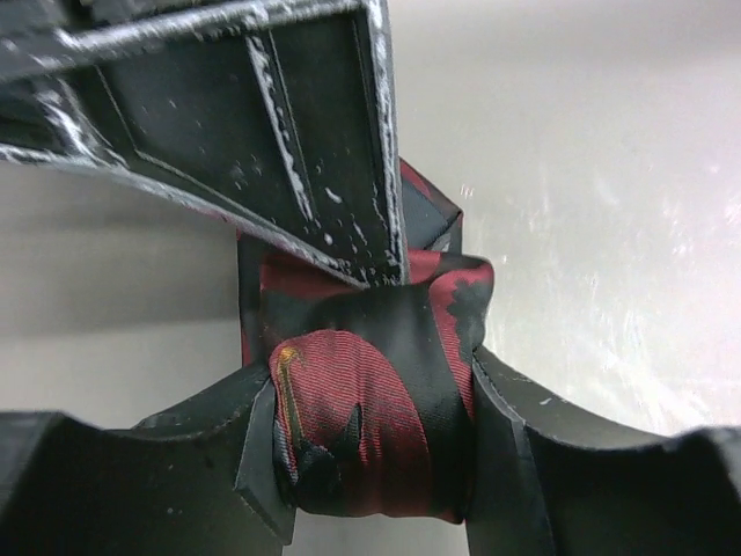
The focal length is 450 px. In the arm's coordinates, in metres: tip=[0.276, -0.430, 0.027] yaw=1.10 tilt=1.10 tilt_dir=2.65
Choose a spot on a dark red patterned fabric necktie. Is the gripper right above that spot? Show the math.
Dark red patterned fabric necktie: at (372, 364)
Going straight down, the gripper lands at: (379, 336)
Offset right in the image ≈ -0.004 m
Offset up in the image ≈ -0.011 m
Image right, in the arm's axes = (cos(yaw), sin(yaw)) = (cos(1.10), sin(1.10)) = (0.454, 0.891)
Image up, in the arm's axes = (-sin(yaw), cos(yaw)) = (-0.891, 0.454)
Move = offset right × image right + offset up × image up = -0.004 × (0.454, 0.891) + (-0.011) × (-0.891, 0.454) = (0.008, -0.009) m
New position = tip + move = (0.276, -0.430) + (0.008, -0.009) = (0.284, -0.439) m
Length of the move = √(0.008² + (-0.009)²) = 0.012 m
Lined up (within 0.02 m)? 0.012 < 0.02, so yes
